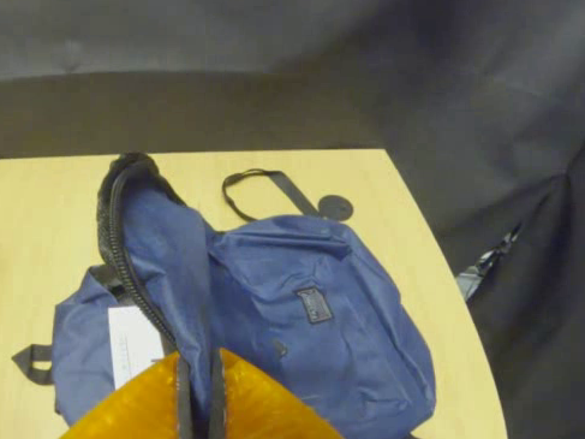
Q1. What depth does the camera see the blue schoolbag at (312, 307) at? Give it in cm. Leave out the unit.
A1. 44.4

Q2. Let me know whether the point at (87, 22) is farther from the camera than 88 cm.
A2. no

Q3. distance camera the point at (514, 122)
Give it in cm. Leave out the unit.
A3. 64.5

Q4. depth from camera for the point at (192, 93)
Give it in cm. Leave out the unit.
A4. 56.2

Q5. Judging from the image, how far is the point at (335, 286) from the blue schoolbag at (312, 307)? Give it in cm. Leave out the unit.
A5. 4.3

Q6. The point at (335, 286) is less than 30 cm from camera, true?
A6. no

